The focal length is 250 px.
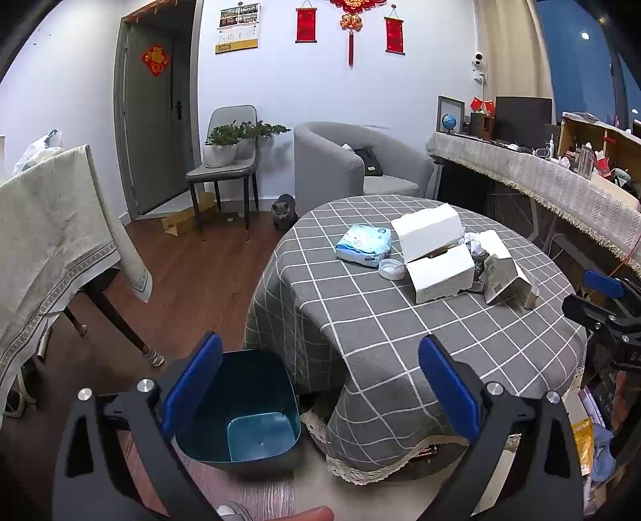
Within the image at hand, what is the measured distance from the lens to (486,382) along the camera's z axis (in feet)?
0.476

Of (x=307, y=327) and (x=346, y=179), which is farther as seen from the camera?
(x=346, y=179)

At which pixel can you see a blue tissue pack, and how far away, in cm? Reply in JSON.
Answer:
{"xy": [365, 245], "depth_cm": 30.0}

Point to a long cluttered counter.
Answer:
[541,176]

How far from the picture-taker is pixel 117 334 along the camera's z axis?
752mm

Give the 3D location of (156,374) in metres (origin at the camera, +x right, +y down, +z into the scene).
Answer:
(-0.553, 0.373, 0.645)

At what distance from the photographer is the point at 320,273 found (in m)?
0.270

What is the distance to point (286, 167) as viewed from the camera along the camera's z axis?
65.49 inches

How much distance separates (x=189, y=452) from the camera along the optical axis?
0.968ft

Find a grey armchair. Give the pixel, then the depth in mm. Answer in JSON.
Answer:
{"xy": [349, 168], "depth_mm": 925}

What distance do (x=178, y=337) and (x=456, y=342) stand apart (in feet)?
3.012

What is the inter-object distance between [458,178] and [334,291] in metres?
1.666

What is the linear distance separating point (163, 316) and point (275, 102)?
1477 mm

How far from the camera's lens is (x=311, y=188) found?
1204 mm

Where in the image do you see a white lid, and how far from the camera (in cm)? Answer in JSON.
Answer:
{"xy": [391, 269], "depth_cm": 26.6}

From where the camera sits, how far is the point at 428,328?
0.658 feet

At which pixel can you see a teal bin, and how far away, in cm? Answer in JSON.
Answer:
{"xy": [248, 417], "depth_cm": 56.4}

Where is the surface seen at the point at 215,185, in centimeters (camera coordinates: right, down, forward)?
(-74.9, -57.8, 161.0)

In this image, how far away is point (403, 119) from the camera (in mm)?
1473

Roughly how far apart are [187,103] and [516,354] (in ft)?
10.286

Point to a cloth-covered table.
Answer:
[52, 225]

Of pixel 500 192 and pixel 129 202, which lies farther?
pixel 129 202

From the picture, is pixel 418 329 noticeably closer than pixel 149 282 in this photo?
Yes
